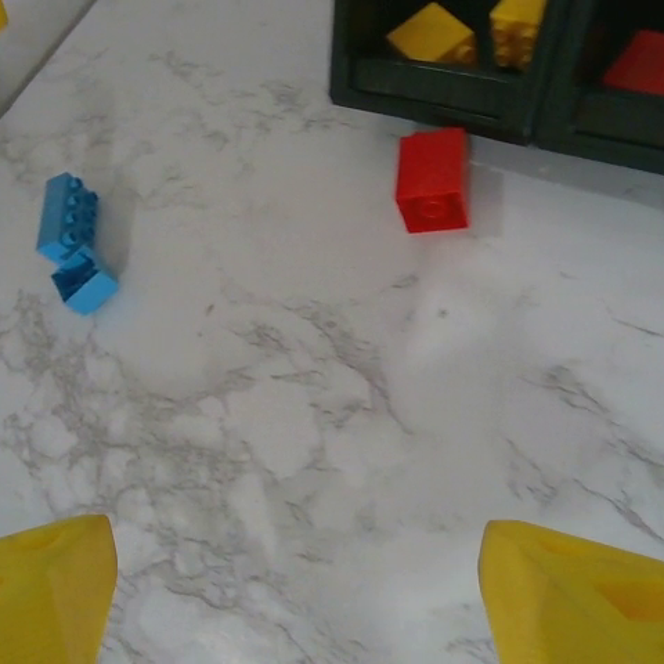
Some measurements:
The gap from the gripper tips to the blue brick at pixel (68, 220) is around 336 millimeters.
